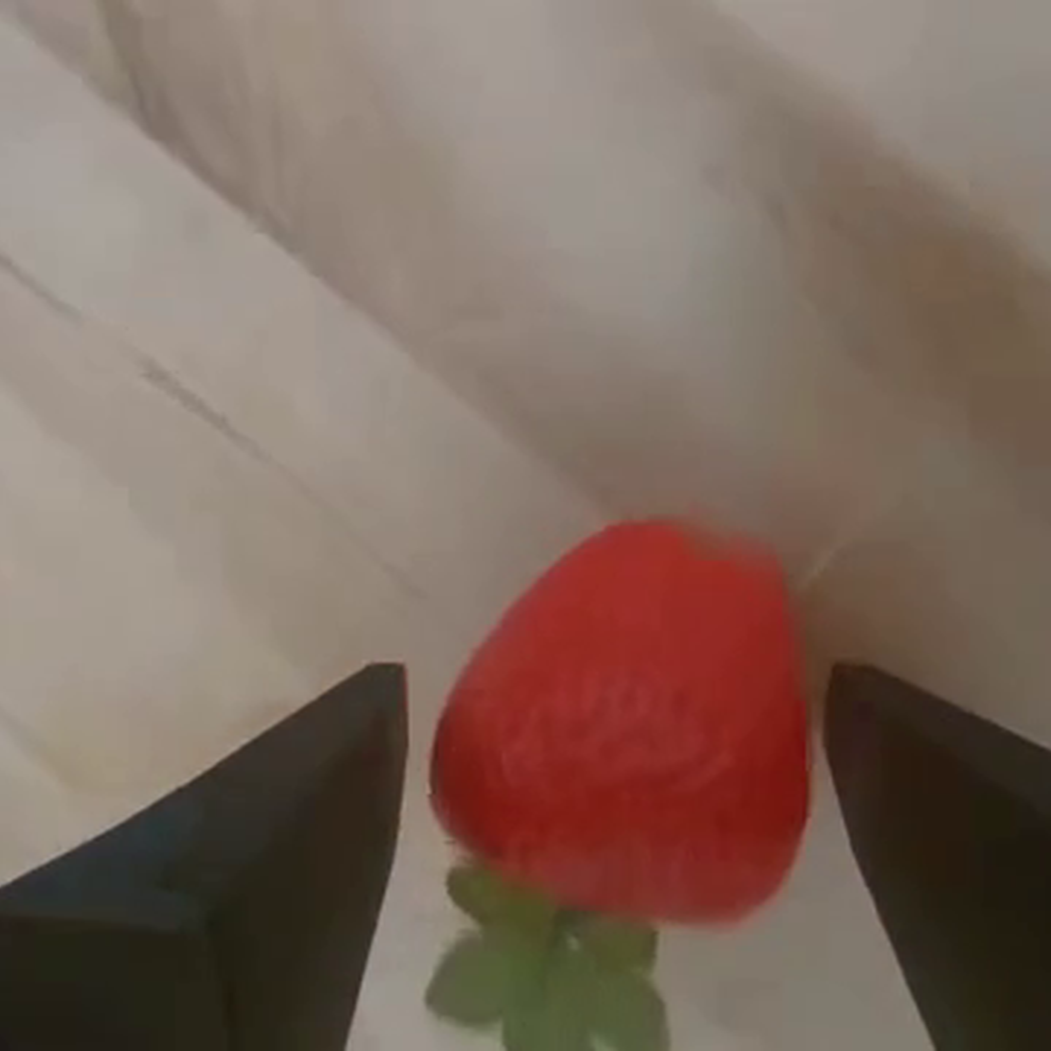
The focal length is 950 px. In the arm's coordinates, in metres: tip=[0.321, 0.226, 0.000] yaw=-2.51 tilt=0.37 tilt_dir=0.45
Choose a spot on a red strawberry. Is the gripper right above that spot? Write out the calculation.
Red strawberry: at (623, 716)
Spot straight below the gripper: (631, 693)
Gap right in the image ≈ 0.002 m
Gap up in the image ≈ 0.005 m (as if seen from straight overhead; perspective puts the point's pixel below the landing spot)
Image right, in the arm's axes = (cos(yaw), sin(yaw)) = (cos(-2.51), sin(-2.51)) = (-0.807, -0.590)
Image up, in the arm's axes = (-sin(yaw), cos(yaw)) = (0.590, -0.807)
Move = gap right × image right + gap up × image up = 0.002 × (-0.807, -0.590) + 0.005 × (0.590, -0.807) = (0.001, -0.005) m
Goal = tip + move = (0.321, 0.226) + (0.001, -0.005) = (0.322, 0.221) m
Length of the move = √(0.001² + (-0.005)²) = 0.005 m
Lined up (within 0.02 m)? 0.005 < 0.02, so yes
